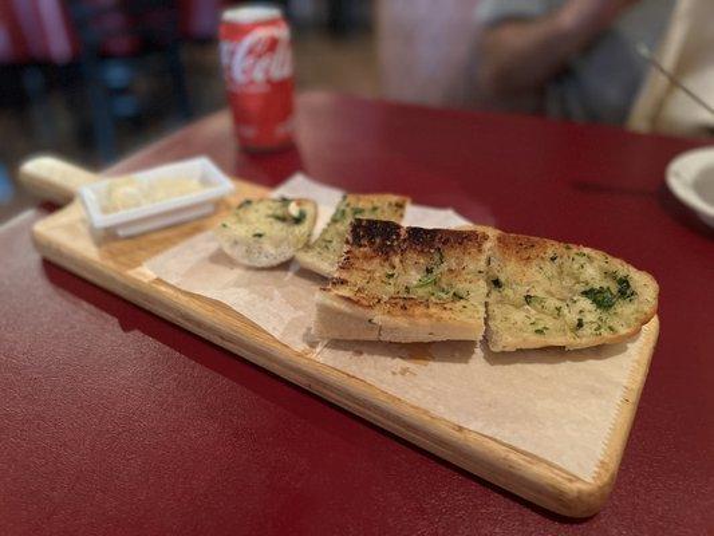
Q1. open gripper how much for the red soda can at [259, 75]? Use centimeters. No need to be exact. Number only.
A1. 6

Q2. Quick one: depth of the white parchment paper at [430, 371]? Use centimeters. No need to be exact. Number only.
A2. 46

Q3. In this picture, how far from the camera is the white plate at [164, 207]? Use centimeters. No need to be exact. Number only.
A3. 58

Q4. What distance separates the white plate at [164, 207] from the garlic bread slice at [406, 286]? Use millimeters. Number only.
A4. 185

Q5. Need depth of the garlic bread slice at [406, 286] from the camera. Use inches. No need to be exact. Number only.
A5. 20

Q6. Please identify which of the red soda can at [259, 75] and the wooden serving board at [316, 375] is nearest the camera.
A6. wooden serving board

